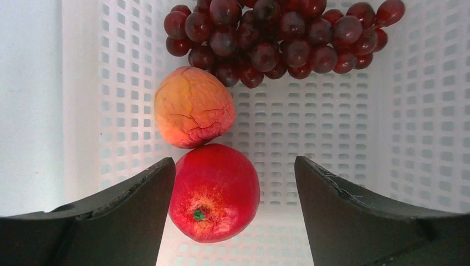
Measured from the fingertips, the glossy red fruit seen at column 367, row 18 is 15 cm away.
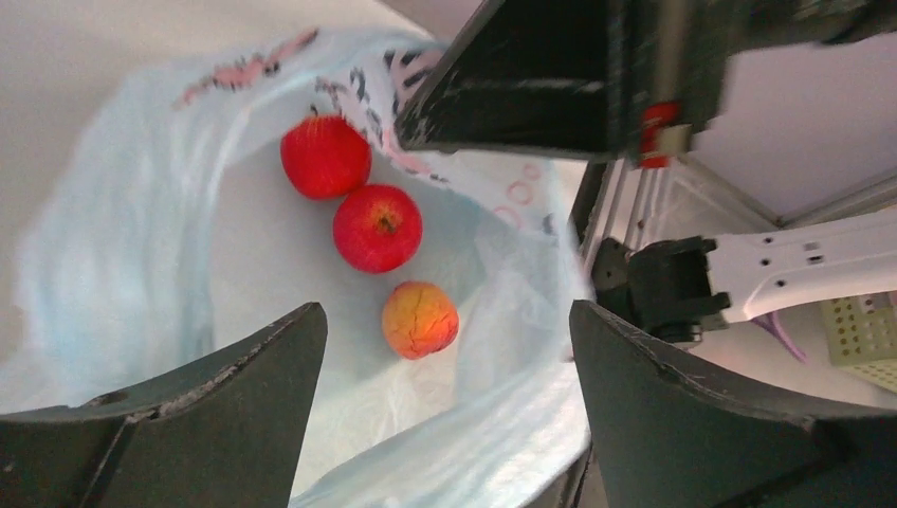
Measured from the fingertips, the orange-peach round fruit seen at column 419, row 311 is 22 cm away.
